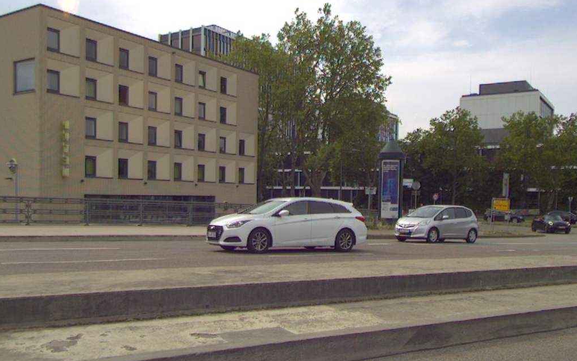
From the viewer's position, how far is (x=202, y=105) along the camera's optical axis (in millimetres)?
52127

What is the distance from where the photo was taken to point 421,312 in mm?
6356

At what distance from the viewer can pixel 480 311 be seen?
672 centimetres

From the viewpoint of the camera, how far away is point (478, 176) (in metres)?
80.0

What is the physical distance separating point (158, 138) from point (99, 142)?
639 centimetres

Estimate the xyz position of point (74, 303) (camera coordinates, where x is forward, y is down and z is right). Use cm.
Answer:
(539, 117, -212)

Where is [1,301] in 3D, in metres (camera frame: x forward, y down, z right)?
(5.04, 1.09, -2.68)

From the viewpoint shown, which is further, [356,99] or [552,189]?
[552,189]

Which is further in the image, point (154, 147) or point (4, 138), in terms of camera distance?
point (154, 147)

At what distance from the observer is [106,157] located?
4236 cm

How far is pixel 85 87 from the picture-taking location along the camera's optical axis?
4127 cm

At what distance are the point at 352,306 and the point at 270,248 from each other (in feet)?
26.5

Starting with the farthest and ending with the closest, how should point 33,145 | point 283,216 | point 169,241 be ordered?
point 33,145
point 169,241
point 283,216

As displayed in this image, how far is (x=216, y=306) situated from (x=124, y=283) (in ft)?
3.35

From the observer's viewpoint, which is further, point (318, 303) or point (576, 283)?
point (576, 283)

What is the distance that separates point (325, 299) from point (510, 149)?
74533 mm

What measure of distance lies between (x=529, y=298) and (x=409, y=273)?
158cm

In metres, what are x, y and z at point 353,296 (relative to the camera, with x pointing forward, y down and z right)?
(7.15, 1.43, 0.82)

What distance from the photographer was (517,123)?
7552 centimetres

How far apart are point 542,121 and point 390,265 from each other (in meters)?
71.7

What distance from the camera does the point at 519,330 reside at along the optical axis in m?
6.90

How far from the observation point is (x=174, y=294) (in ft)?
19.7

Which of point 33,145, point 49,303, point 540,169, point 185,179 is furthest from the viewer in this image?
point 540,169
